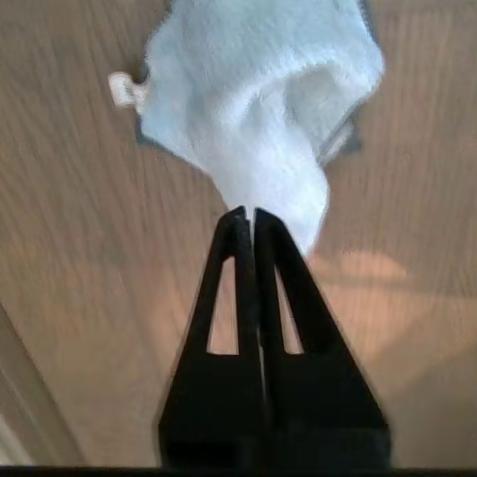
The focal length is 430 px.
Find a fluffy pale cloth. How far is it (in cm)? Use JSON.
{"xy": [267, 65], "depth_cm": 16.7}
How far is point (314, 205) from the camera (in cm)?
22.4
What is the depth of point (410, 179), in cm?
27.3
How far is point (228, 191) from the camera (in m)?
0.232
